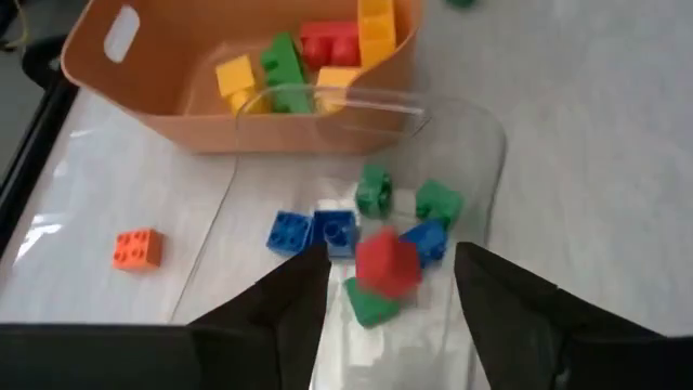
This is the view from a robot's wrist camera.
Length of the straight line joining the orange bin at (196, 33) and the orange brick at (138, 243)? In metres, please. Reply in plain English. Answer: It comes to 0.242 metres.
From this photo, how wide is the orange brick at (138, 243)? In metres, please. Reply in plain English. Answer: About 0.038 metres, judging by the image.
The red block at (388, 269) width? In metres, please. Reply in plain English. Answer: Best guess: 0.044 metres.
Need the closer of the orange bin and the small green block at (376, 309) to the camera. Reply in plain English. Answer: It looks like the small green block is nearer.
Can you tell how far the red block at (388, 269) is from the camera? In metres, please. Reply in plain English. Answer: The red block at (388, 269) sits about 0.228 metres away.
